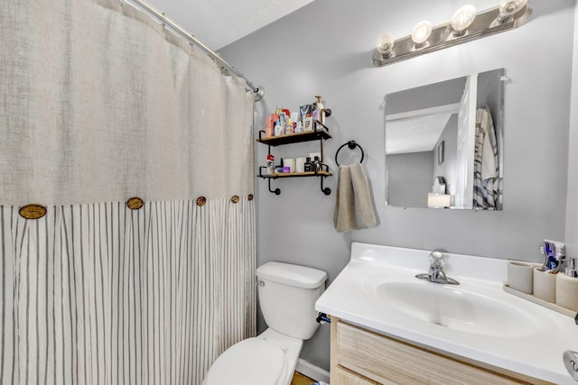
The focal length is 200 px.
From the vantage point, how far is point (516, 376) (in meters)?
0.49

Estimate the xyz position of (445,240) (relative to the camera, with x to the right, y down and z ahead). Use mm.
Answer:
(716, 219, 925)

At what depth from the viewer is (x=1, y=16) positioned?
0.53 metres

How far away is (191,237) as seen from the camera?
100 cm

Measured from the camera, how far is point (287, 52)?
1.31 metres

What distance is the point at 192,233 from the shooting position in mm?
1001

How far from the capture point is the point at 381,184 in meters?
1.05

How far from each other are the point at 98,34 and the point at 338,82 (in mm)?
1035

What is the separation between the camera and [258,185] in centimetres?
144

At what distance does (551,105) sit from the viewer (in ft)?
2.46

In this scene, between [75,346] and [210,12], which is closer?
[75,346]

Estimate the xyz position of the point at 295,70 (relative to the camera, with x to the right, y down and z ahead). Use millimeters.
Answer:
(43, -773, 1284)

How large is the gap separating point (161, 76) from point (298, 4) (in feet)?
3.13

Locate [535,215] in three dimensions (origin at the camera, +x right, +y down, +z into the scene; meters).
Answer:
(0.95, 0.09, 0.78)

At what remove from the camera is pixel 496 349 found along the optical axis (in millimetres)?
492

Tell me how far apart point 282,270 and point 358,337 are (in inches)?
23.3

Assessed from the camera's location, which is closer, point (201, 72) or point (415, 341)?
point (415, 341)

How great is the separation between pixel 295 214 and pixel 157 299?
2.66 feet

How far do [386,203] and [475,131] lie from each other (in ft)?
1.53

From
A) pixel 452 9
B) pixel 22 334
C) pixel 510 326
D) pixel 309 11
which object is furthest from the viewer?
pixel 309 11

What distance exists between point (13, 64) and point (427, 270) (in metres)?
1.59

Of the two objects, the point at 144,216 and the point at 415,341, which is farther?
the point at 144,216

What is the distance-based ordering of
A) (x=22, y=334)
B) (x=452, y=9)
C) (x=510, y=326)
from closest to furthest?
(x=22, y=334) < (x=510, y=326) < (x=452, y=9)
